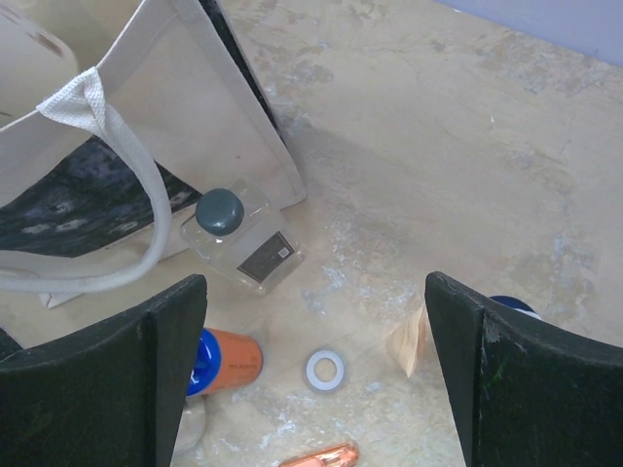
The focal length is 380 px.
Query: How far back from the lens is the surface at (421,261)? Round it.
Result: 17 inches
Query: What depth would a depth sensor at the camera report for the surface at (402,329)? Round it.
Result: 13 inches
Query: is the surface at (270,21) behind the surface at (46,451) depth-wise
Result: yep
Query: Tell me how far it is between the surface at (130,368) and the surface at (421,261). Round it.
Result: 15 inches
